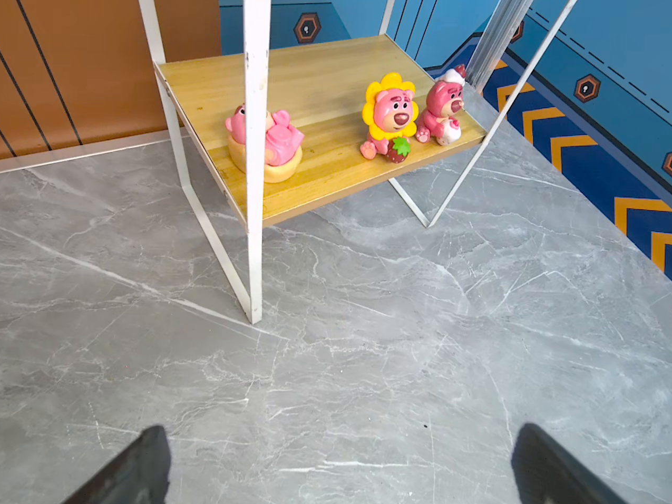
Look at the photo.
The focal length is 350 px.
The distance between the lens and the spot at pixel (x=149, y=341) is 363 mm.
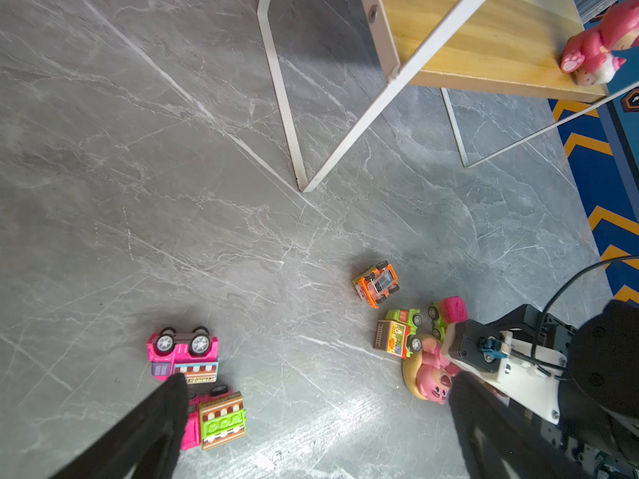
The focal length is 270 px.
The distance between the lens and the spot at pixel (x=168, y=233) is 225 mm.
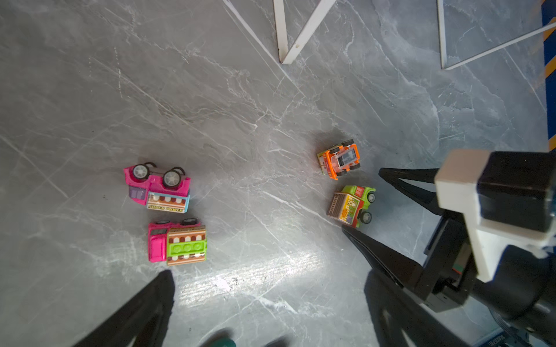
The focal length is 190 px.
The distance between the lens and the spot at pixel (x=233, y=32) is 201 mm.
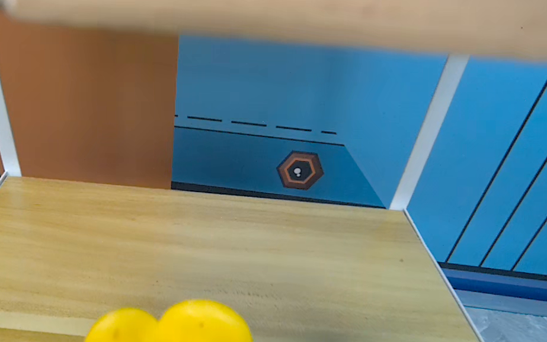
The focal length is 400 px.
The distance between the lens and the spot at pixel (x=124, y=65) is 358 mm.
